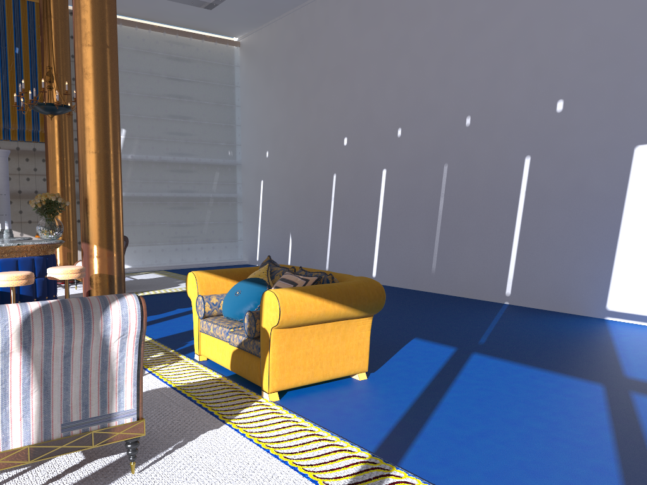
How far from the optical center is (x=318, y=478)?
291 cm

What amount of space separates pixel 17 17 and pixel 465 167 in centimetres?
963

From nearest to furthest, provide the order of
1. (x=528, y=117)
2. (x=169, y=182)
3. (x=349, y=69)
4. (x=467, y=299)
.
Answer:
1. (x=528, y=117)
2. (x=467, y=299)
3. (x=349, y=69)
4. (x=169, y=182)

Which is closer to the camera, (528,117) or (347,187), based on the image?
(528,117)

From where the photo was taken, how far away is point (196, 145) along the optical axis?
13.9 m

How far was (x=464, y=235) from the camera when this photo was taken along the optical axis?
887 cm

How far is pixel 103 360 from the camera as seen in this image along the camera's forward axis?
273cm

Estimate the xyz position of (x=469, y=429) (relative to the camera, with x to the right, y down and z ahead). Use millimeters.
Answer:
(855, 1155, 3568)

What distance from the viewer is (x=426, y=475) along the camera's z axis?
295 cm

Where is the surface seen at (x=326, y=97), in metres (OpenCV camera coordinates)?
(-0.18, -3.12, 11.59)

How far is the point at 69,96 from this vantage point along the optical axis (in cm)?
1070

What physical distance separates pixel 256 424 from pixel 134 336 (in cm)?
123

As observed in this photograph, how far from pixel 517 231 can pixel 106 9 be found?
612 cm

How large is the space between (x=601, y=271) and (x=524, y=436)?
4.36 meters

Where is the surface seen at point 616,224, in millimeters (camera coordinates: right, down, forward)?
(3480, -296, 6932)

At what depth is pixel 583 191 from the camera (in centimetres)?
726

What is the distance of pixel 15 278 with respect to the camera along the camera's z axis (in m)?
5.55

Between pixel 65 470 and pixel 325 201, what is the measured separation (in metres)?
9.15

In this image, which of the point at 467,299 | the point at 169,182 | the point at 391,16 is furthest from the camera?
the point at 169,182

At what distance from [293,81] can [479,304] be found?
6996 mm

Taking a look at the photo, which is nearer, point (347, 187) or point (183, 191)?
point (347, 187)

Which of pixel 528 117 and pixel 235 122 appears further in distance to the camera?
pixel 235 122

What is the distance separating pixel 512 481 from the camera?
9.47 ft
